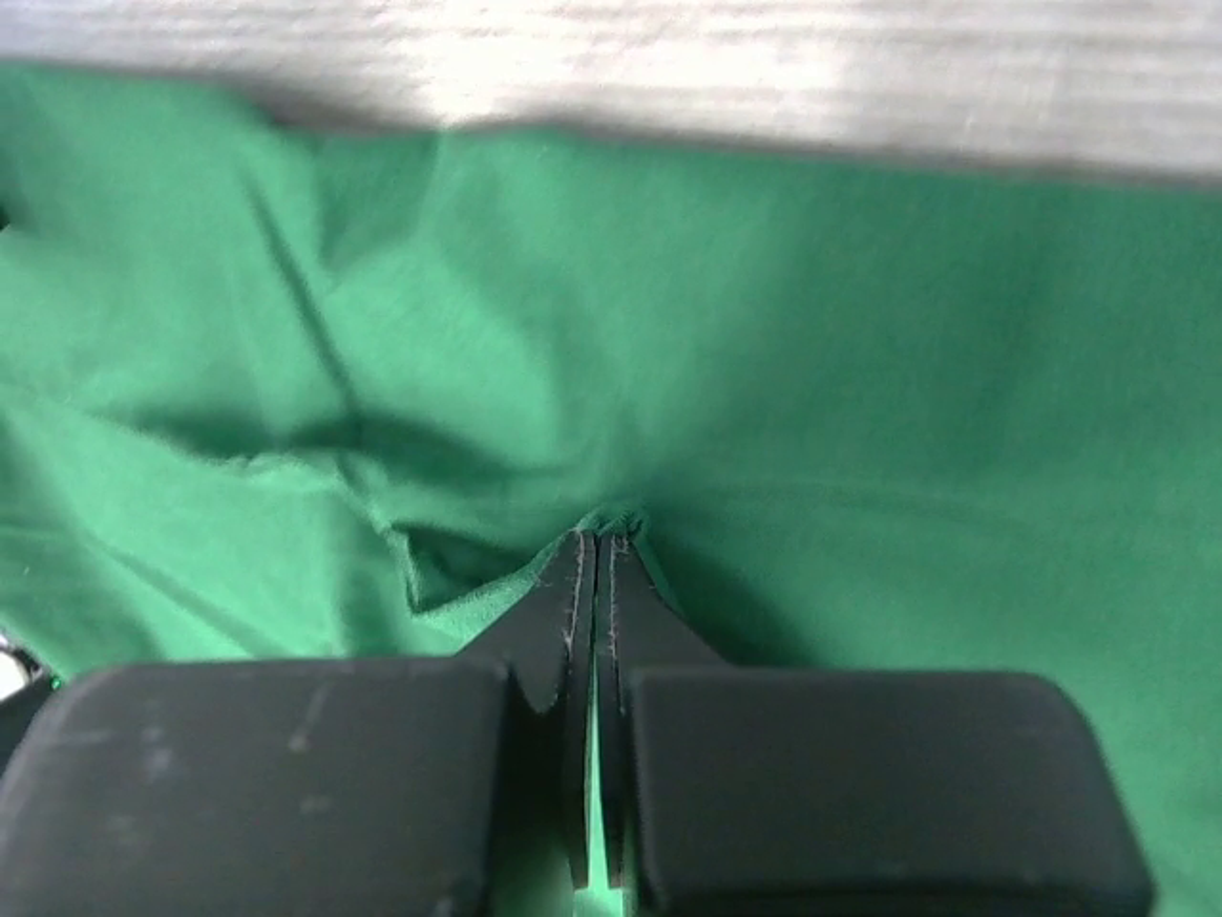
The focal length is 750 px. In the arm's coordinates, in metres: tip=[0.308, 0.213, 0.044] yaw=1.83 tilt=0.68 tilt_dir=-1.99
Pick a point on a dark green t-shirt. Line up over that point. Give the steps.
Dark green t-shirt: pixel (860, 383)
Where the gripper would land: (647, 507)
Offset right in the picture ≈ 0.040 m
Offset up in the picture ≈ 0.037 m
Picture right, in the arm's axes = (cos(yaw), sin(yaw)) = (cos(1.83), sin(1.83)) = (-0.256, 0.967)
Picture up, in the arm's axes = (-sin(yaw), cos(yaw)) = (-0.967, -0.256)
Move = offset right × picture right + offset up × picture up = 0.040 × (-0.256, 0.967) + 0.037 × (-0.967, -0.256) = (-0.046, 0.029) m
Target = tip + move = (0.308, 0.213) + (-0.046, 0.029) = (0.262, 0.242) m
Length of the move = √((-0.046)² + 0.029²) = 0.054 m
Already lined up (within 0.02 m)? 0.054 ≥ 0.02, so no
